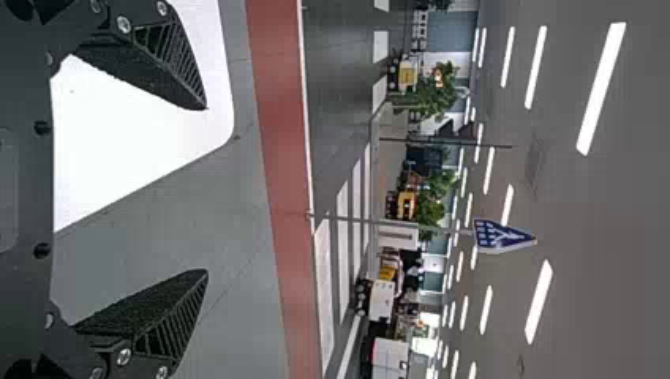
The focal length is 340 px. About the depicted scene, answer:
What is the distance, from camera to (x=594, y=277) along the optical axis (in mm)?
3152

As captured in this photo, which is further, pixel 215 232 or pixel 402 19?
pixel 402 19

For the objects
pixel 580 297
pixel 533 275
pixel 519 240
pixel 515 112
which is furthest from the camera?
pixel 515 112

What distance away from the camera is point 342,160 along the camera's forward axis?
4554mm

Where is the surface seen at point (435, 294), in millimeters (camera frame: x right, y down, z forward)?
(4198, 4703, 15106)

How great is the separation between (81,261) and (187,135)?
996mm

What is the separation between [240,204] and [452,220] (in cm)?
1444.9

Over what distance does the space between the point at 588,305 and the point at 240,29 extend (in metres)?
3.77

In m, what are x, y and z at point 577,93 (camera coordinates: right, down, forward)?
(2.686, -1.066, 3.847)

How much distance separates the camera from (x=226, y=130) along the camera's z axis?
0.47 metres

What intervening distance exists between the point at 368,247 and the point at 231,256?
5498mm

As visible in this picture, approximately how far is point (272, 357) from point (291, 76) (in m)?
2.25

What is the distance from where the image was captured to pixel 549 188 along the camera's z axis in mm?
4462

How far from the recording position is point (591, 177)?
334.1 cm

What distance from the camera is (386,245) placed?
763.9cm

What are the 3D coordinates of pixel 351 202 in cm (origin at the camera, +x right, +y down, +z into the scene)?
(17.6, 23.0, 533.3)

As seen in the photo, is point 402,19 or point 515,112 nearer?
point 515,112

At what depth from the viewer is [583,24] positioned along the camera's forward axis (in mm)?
3859

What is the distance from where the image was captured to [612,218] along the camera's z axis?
9.613 feet

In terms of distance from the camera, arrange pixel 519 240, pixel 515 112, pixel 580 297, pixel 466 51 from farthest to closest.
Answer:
pixel 466 51 > pixel 515 112 > pixel 580 297 > pixel 519 240

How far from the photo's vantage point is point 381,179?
807.8 centimetres

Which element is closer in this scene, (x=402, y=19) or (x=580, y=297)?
(x=580, y=297)

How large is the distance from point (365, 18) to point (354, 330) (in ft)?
18.46
